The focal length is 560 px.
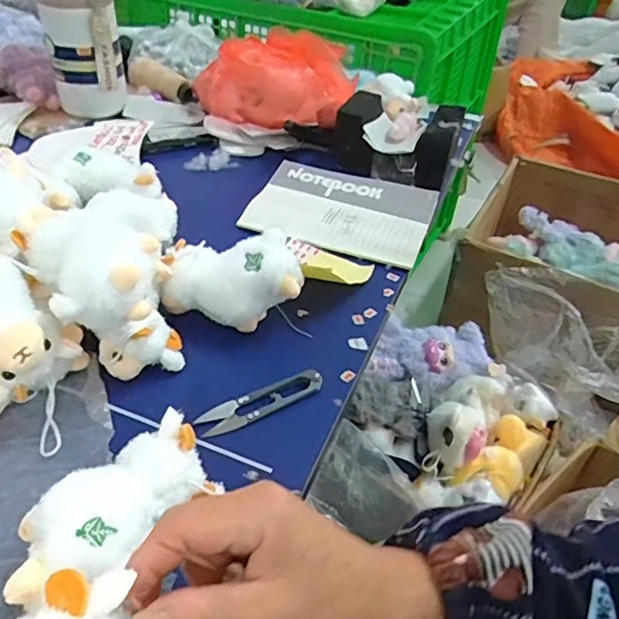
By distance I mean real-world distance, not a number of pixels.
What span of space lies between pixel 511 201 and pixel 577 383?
2.506 feet

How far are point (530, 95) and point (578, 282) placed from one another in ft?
4.420

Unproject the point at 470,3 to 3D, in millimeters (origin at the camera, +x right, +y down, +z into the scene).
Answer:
(302, -573, 1052)

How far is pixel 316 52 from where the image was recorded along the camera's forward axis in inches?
31.06

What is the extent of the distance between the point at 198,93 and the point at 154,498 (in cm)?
66.6

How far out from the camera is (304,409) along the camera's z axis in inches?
17.21

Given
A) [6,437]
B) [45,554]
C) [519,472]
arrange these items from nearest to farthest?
[45,554]
[6,437]
[519,472]

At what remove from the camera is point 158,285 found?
0.473 m

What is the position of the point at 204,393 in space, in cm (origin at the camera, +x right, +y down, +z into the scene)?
(-8.4, 6.7, 44.9)

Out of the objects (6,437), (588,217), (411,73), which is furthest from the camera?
(588,217)

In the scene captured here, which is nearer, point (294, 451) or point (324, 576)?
point (324, 576)

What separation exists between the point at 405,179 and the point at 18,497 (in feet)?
1.708

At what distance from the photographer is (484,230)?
4.586 feet

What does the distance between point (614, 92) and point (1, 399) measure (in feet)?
7.500

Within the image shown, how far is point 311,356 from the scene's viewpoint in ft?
1.595

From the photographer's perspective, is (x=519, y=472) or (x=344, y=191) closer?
(x=344, y=191)

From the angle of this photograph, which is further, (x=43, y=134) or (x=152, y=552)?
(x=43, y=134)

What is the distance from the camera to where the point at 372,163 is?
0.728m

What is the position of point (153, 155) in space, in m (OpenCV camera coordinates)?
(-0.200, -0.197, 0.718)

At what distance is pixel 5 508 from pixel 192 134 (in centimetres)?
55.9

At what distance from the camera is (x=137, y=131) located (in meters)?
0.756

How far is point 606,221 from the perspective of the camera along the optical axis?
4.570 ft

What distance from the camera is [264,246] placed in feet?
1.512
